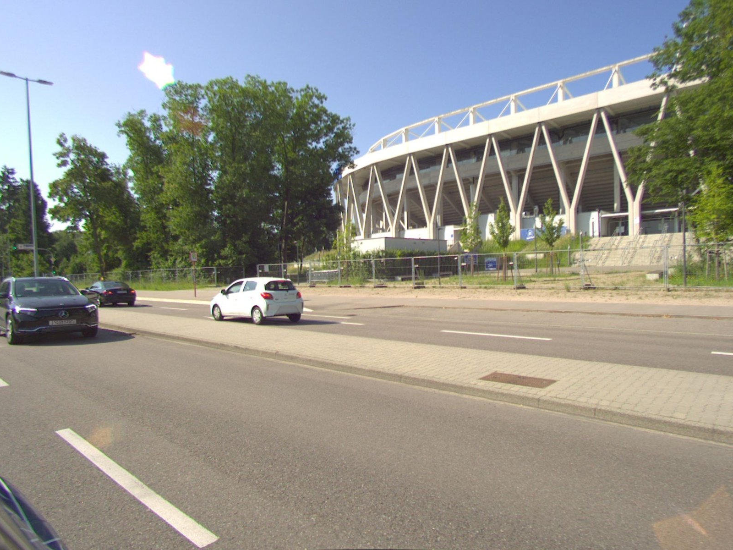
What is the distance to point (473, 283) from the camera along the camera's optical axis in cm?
3240

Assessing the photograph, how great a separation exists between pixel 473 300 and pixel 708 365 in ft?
43.9

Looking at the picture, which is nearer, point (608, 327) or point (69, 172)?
point (608, 327)

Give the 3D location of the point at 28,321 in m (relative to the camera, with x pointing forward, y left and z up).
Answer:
(11.85, 8.61, -1.15)

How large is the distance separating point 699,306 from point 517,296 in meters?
7.51

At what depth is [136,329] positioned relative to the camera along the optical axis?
13091 mm

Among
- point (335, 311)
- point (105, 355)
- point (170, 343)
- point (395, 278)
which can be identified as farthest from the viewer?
point (395, 278)

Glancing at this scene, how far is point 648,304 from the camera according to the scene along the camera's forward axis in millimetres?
15916

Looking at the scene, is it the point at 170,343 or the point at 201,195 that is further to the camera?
the point at 201,195

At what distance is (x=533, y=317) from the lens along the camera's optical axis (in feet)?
49.9

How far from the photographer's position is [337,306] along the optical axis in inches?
857

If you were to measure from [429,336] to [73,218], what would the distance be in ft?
203

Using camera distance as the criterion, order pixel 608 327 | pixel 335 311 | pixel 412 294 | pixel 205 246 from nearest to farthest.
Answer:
pixel 608 327
pixel 335 311
pixel 412 294
pixel 205 246

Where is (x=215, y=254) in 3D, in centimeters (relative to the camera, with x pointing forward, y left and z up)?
(4983, 1630, 215)

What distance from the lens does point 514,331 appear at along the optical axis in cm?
1241

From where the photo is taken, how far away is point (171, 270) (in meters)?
53.6

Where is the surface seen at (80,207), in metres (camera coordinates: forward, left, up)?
(61.00, 37.54, 8.56)

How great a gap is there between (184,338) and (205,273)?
40273 mm

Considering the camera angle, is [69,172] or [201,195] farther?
[69,172]

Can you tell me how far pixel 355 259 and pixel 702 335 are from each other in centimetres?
3254

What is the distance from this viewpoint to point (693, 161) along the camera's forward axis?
27.6 meters

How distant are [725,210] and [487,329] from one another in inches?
795

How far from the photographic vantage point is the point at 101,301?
82.0ft
